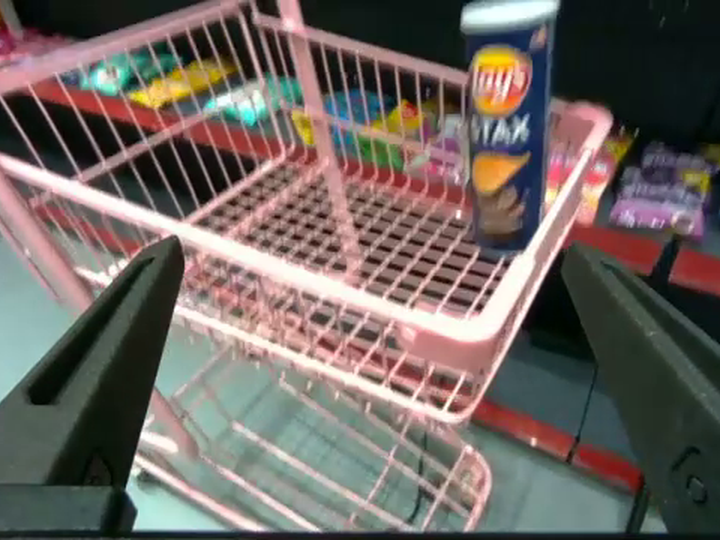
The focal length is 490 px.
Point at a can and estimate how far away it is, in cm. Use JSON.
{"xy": [506, 128], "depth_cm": 38.9}
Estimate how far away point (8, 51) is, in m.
1.34
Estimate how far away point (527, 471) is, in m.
0.92
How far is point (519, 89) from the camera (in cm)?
36.7
